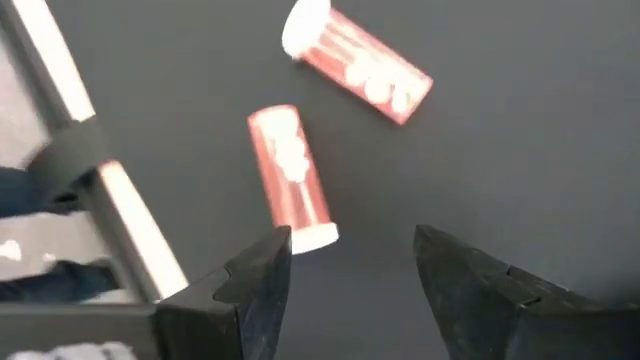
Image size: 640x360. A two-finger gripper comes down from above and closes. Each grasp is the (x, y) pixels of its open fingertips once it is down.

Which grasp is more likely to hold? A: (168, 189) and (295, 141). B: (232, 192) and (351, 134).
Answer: B

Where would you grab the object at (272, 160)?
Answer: [[251, 193], [340, 163]]

